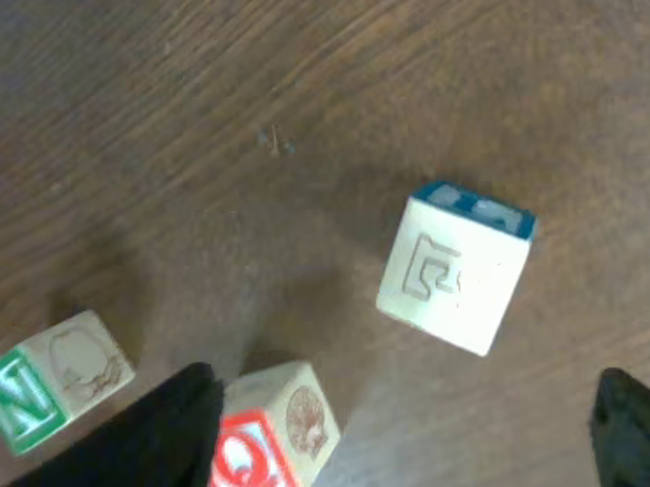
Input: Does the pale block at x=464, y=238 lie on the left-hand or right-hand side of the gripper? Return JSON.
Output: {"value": "right"}
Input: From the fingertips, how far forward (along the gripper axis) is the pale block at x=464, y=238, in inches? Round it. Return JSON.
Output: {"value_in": 2}
